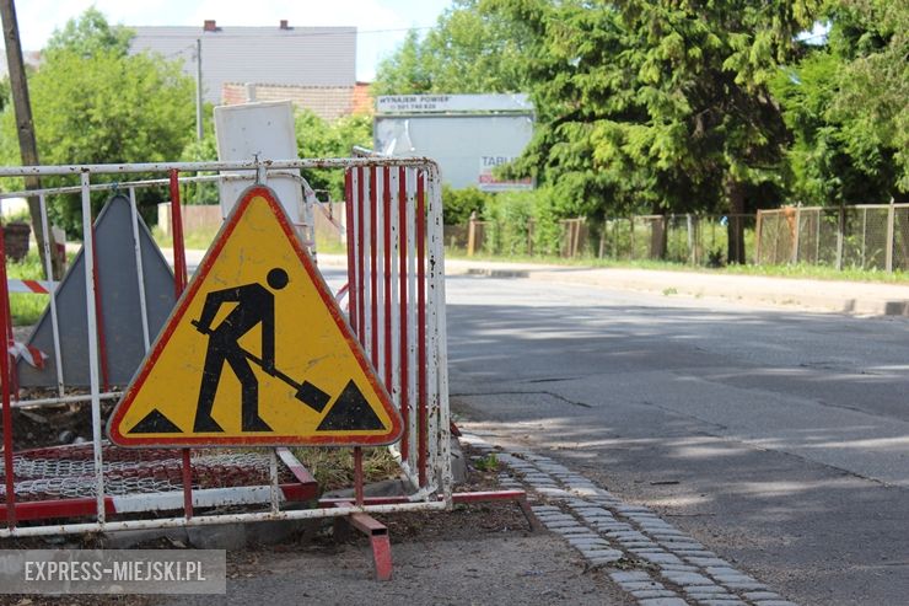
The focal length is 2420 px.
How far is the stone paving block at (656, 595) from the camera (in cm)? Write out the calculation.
Edges: (629, 592), (683, 605)
True span ≈ 20.0 cm
Span in the image = sqrt((683 - 629)^2 + (605 - 592)^2) = 56 px
Depth = focal length * true span / span in the image = 2420 * 20.0 / 56 = 864.3 cm
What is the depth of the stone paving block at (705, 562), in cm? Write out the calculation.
Edges: (687, 561), (729, 563)
True span ≈ 16.8 cm
Span in the image = sqrt((729 - 687)^2 + (563 - 561)^2) = 42 px
Depth = focal length * true span / span in the image = 2420 * 16.8 / 42 = 968.0 cm
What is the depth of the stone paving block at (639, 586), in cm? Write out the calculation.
Edges: (622, 587), (662, 585)
True span ≈ 14.6 cm
Span in the image = sqrt((662 - 622)^2 + (587 - 585)^2) = 40 px
Depth = focal length * true span / span in the image = 2420 * 14.6 / 40 = 883.3 cm
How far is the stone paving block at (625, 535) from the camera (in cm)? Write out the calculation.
Edges: (605, 534), (648, 537)
True span ≈ 18.3 cm
Span in the image = sqrt((648 - 605)^2 + (537 - 534)^2) = 43 px
Depth = focal length * true span / span in the image = 2420 * 18.3 / 43 = 1029.9 cm
